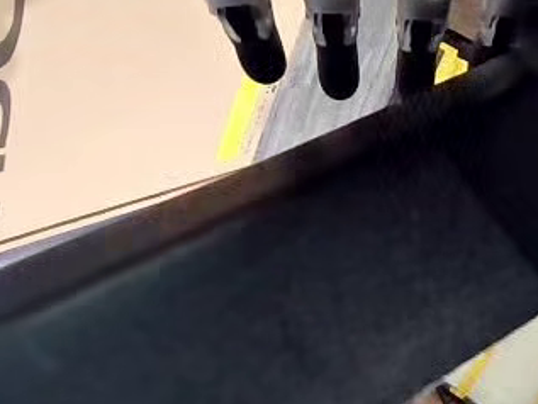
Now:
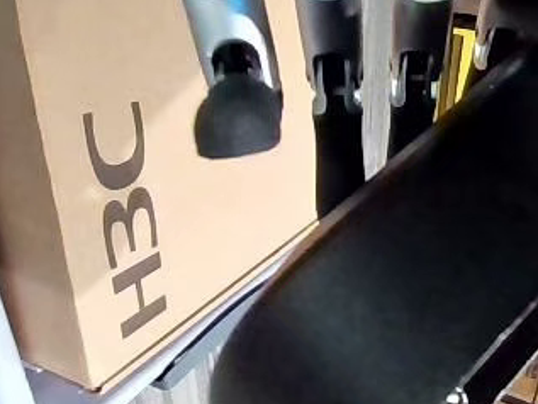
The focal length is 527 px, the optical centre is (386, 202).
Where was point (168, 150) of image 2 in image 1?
[48, 51]
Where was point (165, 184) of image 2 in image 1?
[33, 85]
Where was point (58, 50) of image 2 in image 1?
out of view
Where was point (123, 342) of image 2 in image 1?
out of view
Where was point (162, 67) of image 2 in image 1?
out of view
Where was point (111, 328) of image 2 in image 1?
out of view
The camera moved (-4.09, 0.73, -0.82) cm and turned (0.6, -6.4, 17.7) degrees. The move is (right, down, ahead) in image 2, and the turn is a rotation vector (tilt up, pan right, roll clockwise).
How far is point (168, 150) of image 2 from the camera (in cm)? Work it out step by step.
Same point in image 1: (48, 51)
Lens distortion: small
Without the rotation = (48, 51) rotated by (-0.6, 6.4, -17.7) degrees = (99, 160)
Parallax in x = 99 − 168 = -69 px
Pixels from centre = 99 − 386 = -287 px
Depth = (focal length × move right − pixels from centre × move ahead) / parallax = (527 × (-4.09) − (-287) × (-0.82)) / (-69) = (-2155.43 − 235.34) / (-69) = -2390.77 / (-69) = 34.6 cm
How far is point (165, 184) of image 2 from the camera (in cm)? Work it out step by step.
Same point in image 1: (33, 85)
Lens distortion: small
Without the rotation = (33, 85) rotated by (-0.6, 6.4, -17.7) degrees = (96, 195)
Parallax in x = 96 − 165 = -69 px
Pixels from centre = 96 − 386 = -290 px
Depth = (focal length × move right − pixels from centre × move ahead) / parallax = (527 × (-4.09) − (-290) × (-0.82)) / (-69) = (-2155.43 − 237.8) / (-69) = -2393.23 / (-69) = 34.7 cm
